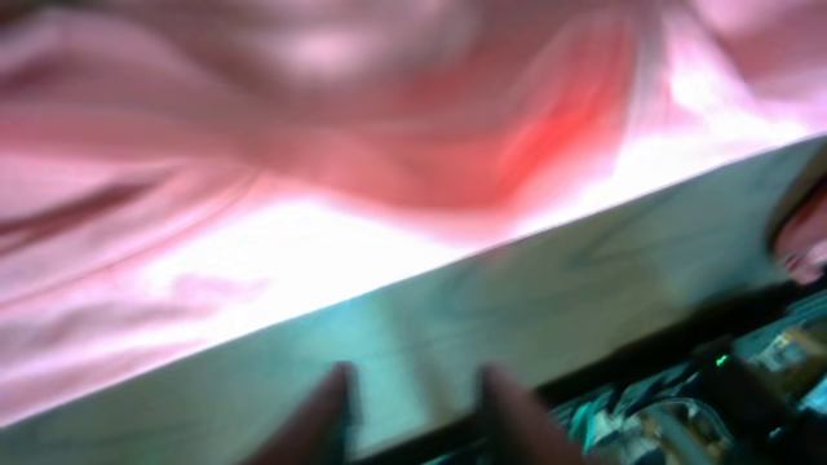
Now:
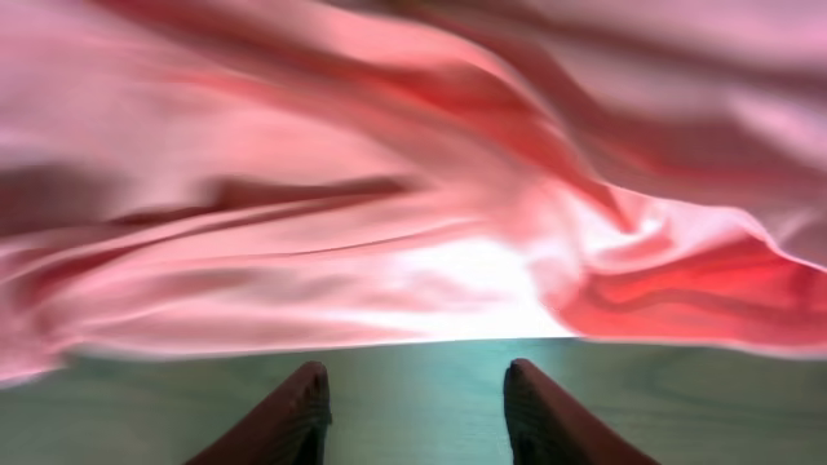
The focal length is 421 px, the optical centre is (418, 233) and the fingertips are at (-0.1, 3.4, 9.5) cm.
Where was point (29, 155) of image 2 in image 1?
out of view
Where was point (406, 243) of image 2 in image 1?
[150, 254]
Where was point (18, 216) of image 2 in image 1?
out of view
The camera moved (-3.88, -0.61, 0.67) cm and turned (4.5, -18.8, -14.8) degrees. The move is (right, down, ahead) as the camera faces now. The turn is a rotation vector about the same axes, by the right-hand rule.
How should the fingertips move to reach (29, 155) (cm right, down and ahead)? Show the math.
Same point in image 1: out of view, so can't triangulate
Estimated depth: about 15.4 cm
Right of the camera: about -14.4 cm
Down from the camera: about -2.9 cm
From the fingertips = (right, down, depth) - fingertips = (-14.4, -2.9, 15.4) - (-0.1, 3.4, 9.5) = (-14.3, -6.3, 5.9) cm
Would the fingertips close on that exact spot? no
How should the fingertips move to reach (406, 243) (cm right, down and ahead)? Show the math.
Same point in image 1: (150, 254)
Lens distortion: small
With the camera's turn undone = (150, 254) rotated by (-4.5, 18.8, 14.8) degrees = (313, 238)
Shift in x = 313 - 406 = -93 px
Pixels from centre = 313 - 418 = -105 px
Depth = (focal length * move right - pixels from centre * move ahead) / shift = (421 * (-3.88) - (-105) * 0.67) / (-93) = (-1633.48 - (-70.35)) / (-93) = -1563.13 / (-93) = 16.8 cm
Right of the camera = (x - centre x) * depth / focal length = (406 - 418) * 16.8 / 421 = -0.5 cm
Down from the camera = (y - centre y) * depth / focal length = (243 - 233) * 16.8 / 421 = 0.4 cm
From the fingertips = (right, down, depth) - fingertips = (-0.5, 0.4, 16.8) - (-0.1, 3.4, 9.5) = (-0.4, -3.0, 7.3) cm
Would the fingertips close on that exact spot? no
